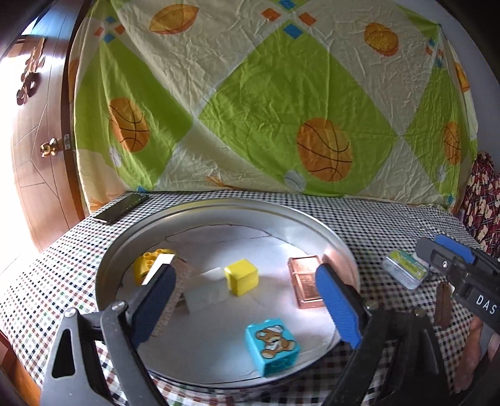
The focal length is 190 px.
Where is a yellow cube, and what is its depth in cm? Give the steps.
Pixel: (242, 275)
Opposite edges: (234, 262), (249, 291)
Apparent size = sqrt((249 - 234)^2 + (291 - 262)^2) = 33 px
Real size: about 3.7 cm
Distance = focal length * real size / apparent size = 190 * 3.7 / 33 = 21.3 cm
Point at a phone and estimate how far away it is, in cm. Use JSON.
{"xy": [127, 203], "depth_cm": 42.3}
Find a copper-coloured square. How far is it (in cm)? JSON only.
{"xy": [302, 268], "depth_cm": 21.8}
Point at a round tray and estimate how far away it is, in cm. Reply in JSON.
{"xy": [285, 224], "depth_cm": 28.3}
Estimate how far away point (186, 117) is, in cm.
41.7
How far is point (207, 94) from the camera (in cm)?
37.5
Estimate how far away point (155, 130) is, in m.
0.422
